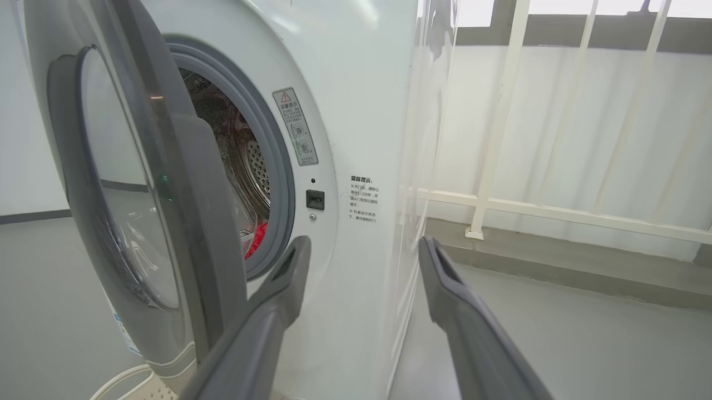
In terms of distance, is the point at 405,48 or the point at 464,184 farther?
the point at 464,184

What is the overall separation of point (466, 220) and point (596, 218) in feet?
1.333

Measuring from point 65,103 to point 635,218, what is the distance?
1.456 meters

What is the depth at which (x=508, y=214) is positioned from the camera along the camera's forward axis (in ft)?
3.418

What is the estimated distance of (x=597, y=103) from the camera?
0.821m

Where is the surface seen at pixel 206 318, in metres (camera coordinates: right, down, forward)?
(-0.088, 0.070, 0.158)

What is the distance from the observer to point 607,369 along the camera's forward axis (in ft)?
1.983

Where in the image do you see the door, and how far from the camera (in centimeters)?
[167,183], 13.6 centimeters

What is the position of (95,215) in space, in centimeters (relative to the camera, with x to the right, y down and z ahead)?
(-39.3, 2.6, 39.8)

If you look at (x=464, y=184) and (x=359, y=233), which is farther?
(x=464, y=184)

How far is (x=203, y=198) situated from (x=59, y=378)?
775 millimetres

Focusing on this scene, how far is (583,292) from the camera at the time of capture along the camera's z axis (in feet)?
2.798

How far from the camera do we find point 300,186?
1.011 feet

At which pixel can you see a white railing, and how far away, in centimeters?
(557, 211), 89.3 centimeters

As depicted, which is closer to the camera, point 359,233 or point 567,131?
point 359,233

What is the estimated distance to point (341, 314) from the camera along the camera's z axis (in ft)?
1.064

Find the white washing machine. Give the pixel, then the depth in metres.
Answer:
(356, 138), 0.249 metres

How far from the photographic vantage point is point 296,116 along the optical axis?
11.05 inches

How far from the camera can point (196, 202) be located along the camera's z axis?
0.145 m

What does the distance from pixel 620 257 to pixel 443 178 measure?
666 millimetres
